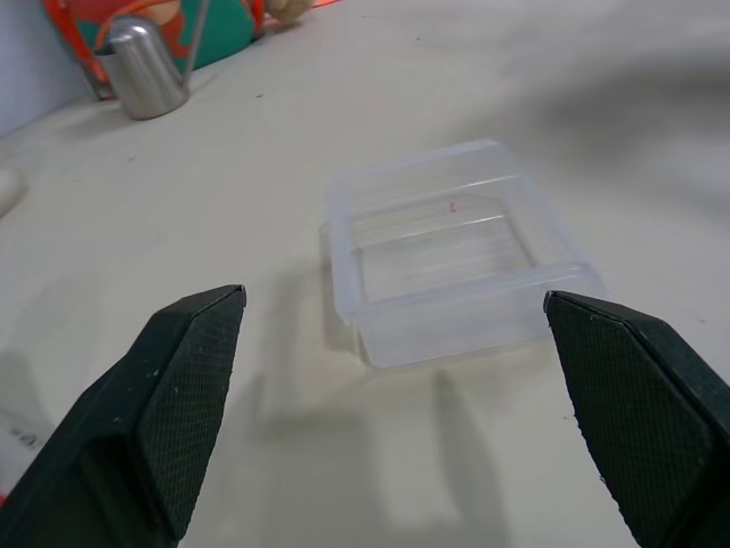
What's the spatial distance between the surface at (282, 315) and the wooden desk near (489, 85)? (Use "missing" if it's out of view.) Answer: missing
Roughly how far is the box near (449, 250) from the surface at (149, 51) in the actual scene? (Use "missing" if it's out of view.) Answer: 43.8 cm.
